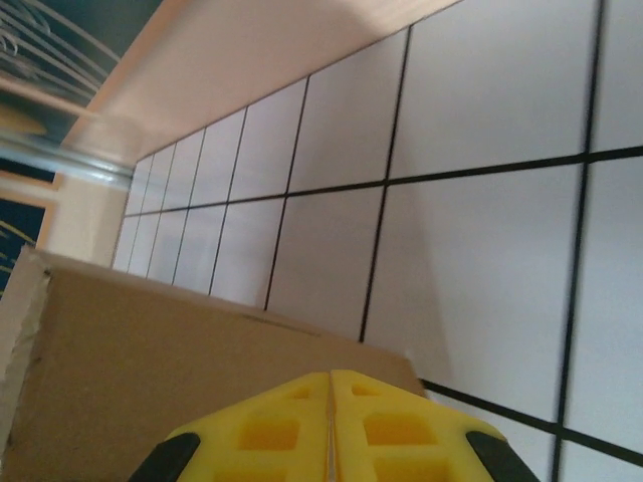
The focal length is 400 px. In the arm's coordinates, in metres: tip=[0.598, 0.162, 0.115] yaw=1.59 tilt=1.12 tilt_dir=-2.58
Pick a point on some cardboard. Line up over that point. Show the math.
Cardboard: at (135, 356)
Where the gripper would land: (511, 398)
Error right in the picture ≈ -0.046 m
Error up in the picture ≈ 0.011 m
Picture right, in the arm's axes = (cos(yaw), sin(yaw)) = (cos(1.59), sin(1.59)) = (-0.019, 1.000)
Picture up, in the arm's axes = (-sin(yaw), cos(yaw)) = (-1.000, -0.019)
Move = error right × picture right + error up × picture up = -0.046 × (-0.019, 1.000) + 0.011 × (-1.000, -0.019) = (-0.010, -0.046) m
Goal = tip + move = (0.598, 0.162) + (-0.010, -0.046) = (0.588, 0.116) m
Distance to move = √((-0.010)² + (-0.046)²) = 0.047 m
Lined up before the move (within 0.02 m)? 0.047 ≥ 0.02, so no
